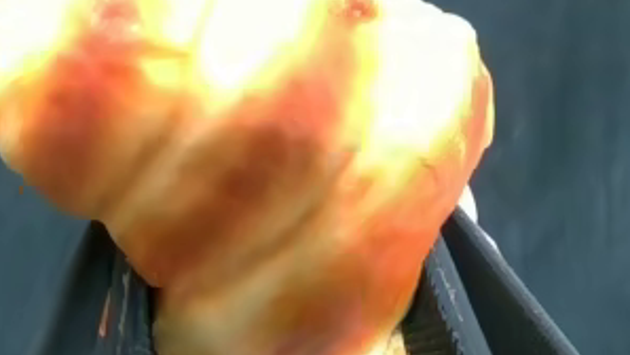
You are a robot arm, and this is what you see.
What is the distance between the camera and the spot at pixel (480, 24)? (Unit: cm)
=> I'd say 33.9 centimetres.
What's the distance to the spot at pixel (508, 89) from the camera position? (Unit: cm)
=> Looks like 35.9 centimetres.
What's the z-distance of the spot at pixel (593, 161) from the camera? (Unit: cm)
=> That's 41.7 centimetres.
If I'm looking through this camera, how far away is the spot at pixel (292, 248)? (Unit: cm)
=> Approximately 8.9 centimetres.
